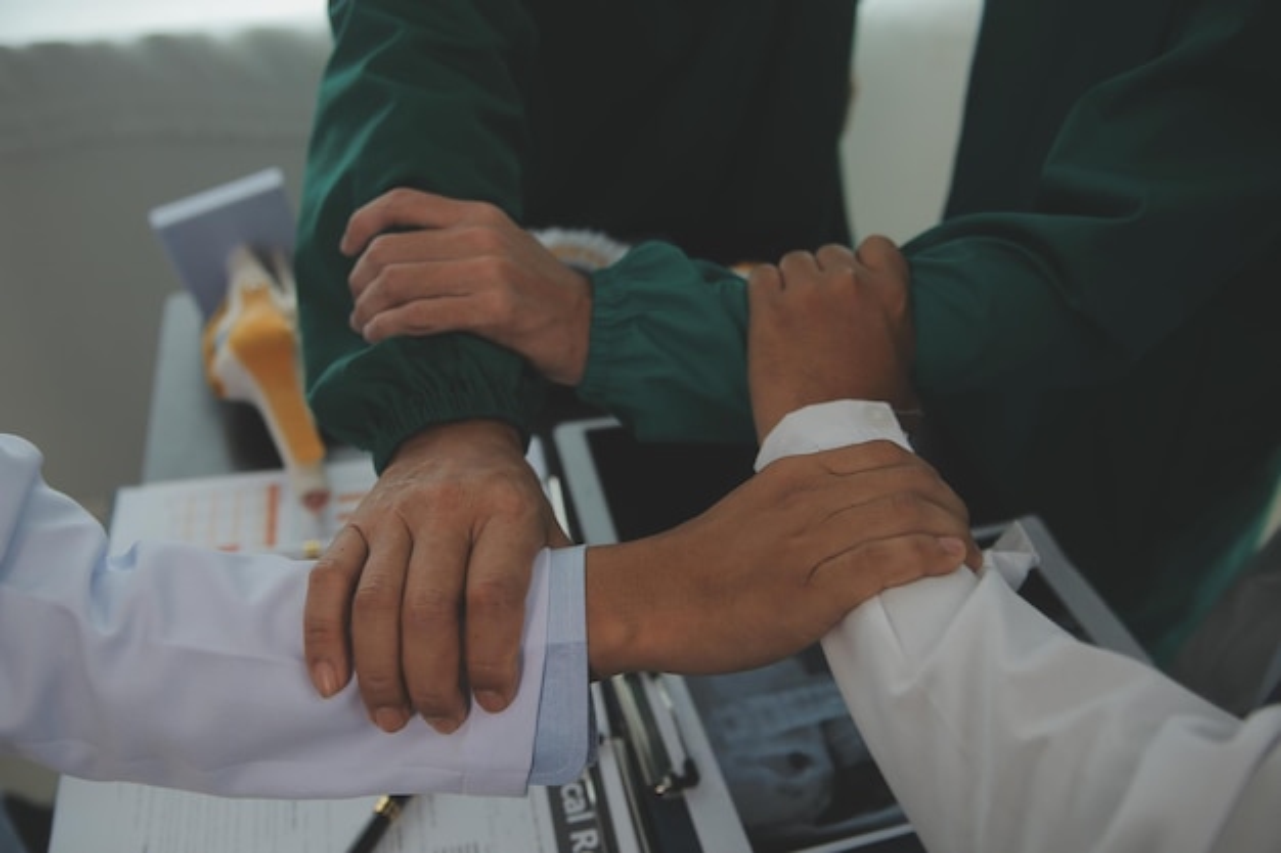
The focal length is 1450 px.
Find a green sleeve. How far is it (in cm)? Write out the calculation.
Location: (670, 348)
Endpoints: (637, 246), (702, 440)
Size in pixels = √((702 - 637)² + (440 - 246)²) = 205 px
Real size ≈ 10.6 cm
Depth = focal length · real size / size in pixels = 1450 · 10.6 / 205 = 75.0 cm
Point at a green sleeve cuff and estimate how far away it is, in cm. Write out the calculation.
Location: (422, 391)
Endpoints: (310, 401), (541, 379)
Size in pixels = √((541 - 310)² + (401 - 379)²) = 232 px
Real size ≈ 11.4 cm
Depth = focal length · real size / size in pixels = 1450 · 11.4 / 232 = 71.2 cm
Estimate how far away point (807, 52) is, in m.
0.911
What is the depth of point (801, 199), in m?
0.987
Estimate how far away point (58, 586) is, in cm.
58.4
